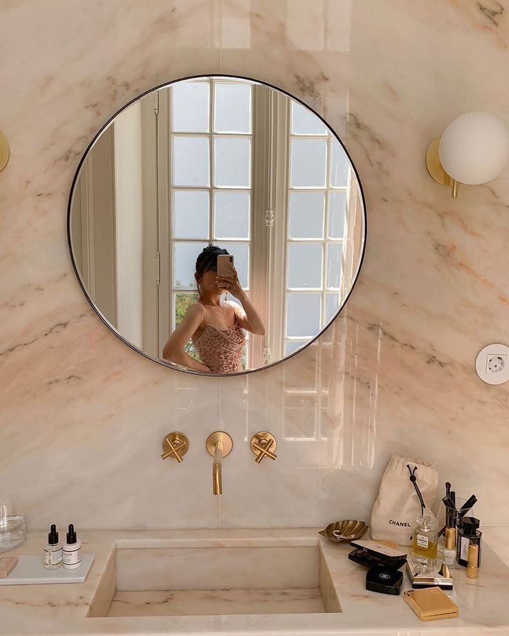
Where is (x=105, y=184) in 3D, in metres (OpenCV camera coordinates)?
(-0.35, -0.31, 1.45)

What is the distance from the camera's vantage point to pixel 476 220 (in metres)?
1.53

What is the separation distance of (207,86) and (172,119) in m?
0.11

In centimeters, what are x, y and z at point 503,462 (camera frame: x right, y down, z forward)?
(63, 37, 158)

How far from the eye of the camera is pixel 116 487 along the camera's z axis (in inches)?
61.2

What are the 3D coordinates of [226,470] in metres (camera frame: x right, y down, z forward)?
(-0.07, 0.38, 1.57)

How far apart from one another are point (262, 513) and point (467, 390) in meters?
0.60

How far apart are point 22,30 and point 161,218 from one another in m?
0.53

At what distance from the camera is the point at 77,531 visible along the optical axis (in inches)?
61.1

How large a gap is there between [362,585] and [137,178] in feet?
3.36

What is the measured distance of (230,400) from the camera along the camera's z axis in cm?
155

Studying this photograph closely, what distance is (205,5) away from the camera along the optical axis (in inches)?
56.8

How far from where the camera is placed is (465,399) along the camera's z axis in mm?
1568

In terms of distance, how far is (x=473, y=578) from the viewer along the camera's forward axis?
1.34 m

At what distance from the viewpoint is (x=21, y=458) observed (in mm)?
1535

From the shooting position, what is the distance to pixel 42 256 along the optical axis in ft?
4.87

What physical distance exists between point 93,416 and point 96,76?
0.81m

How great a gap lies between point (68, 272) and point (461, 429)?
1.04 meters
